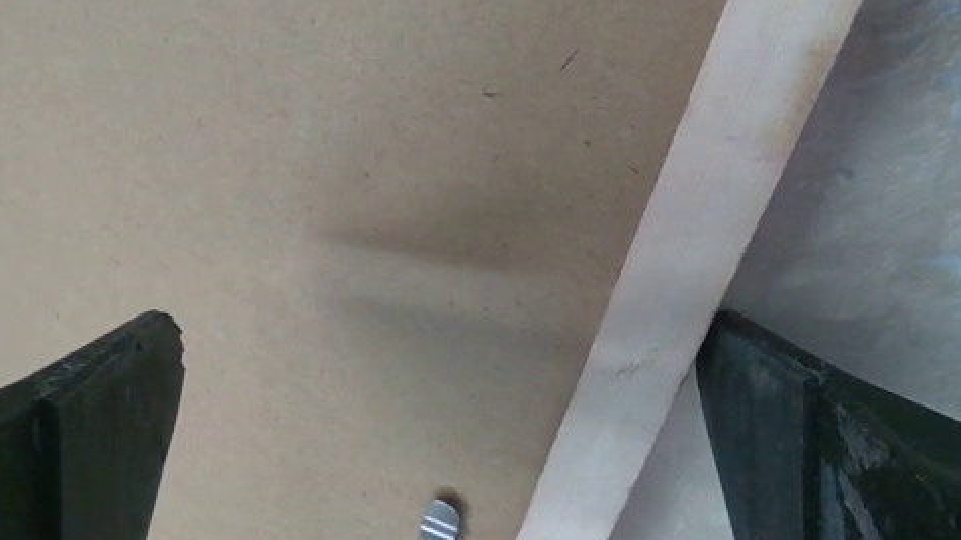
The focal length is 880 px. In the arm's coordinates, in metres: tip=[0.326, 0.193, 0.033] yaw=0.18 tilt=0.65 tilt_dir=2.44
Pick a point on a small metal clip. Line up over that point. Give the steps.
Small metal clip: pixel (440, 526)
Spot straight below the gripper: (469, 298)
Gap right in the picture ~ -0.006 m
Gap up in the picture ~ -0.057 m
Picture right, in the arm's axes = (cos(yaw), sin(yaw)) = (cos(0.18), sin(0.18)) = (0.984, 0.179)
Picture up, in the arm's axes = (-sin(yaw), cos(yaw)) = (-0.179, 0.984)
Move = gap right * picture right + gap up * picture up = -0.006 * (0.984, 0.179) + (-0.057) * (-0.179, 0.984) = (0.004, -0.057) m
Target = tip + move = (0.326, 0.193) + (0.004, -0.057) = (0.330, 0.136) m
Distance to move = sqrt(0.004**2 + (-0.057)**2) = 0.057 m
Already lined up (within 0.02 m)? 0.057 >= 0.02, so no
